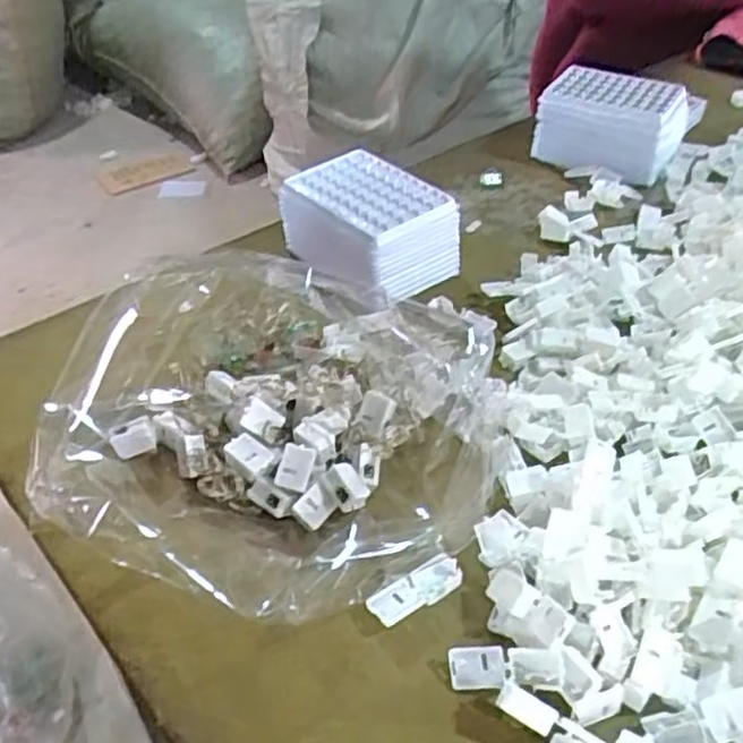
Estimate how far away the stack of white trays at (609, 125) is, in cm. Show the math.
Edges: (536, 108), (683, 138)
True size ~ 15.0 cm
Size in pixels = sqrt((683 - 536)**2 + (138 - 108)**2) = 150 px
Focal length ~ 780 px
Depth = focal length * true size / size in pixels = 780 * 15.0 / 150 = 78.0 cm
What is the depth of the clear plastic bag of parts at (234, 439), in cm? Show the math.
Edges: (34, 436), (497, 436)
True size ~ 29.3 cm
Size in pixels = 497 - 34 = 463 px
Depth = focal length * true size / size in pixels = 780 * 29.3 / 463 = 49.4 cm
